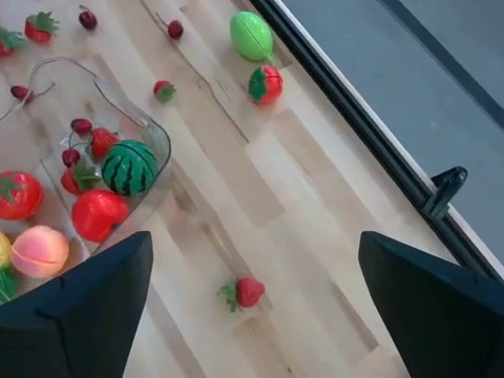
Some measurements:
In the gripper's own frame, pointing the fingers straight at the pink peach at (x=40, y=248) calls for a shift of 8.1 inches left and 4.9 inches down.
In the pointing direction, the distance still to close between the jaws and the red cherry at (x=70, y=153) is 11.8 inches.
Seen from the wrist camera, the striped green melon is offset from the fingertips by 4.8 inches left.
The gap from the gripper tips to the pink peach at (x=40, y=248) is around 12.4 inches.
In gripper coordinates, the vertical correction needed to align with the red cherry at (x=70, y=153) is 2.0 inches down.
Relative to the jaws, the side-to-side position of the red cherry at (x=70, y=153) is 8.1 inches left.
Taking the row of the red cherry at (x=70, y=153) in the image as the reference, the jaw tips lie below it.
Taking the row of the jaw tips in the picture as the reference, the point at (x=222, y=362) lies below it.
